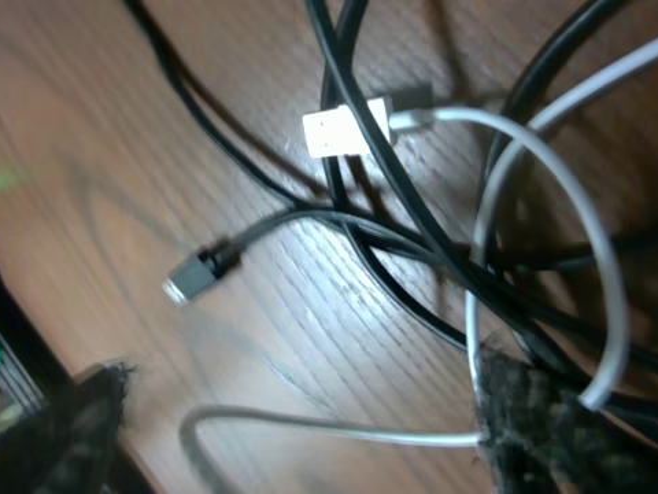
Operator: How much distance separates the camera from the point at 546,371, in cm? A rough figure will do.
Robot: The z-distance from the camera to the point at 546,371 is 12 centimeters.
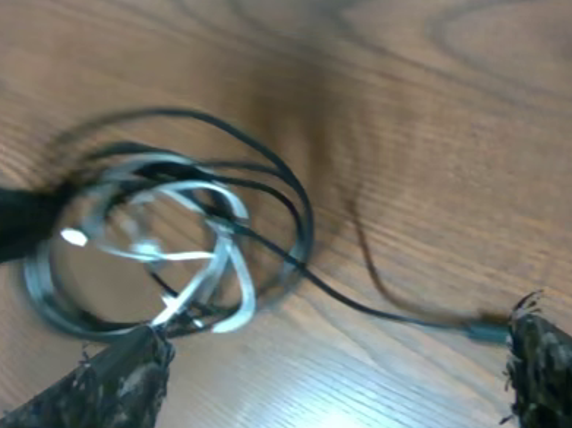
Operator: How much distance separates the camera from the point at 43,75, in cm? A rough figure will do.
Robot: The z-distance from the camera to the point at 43,75 is 55 centimeters.
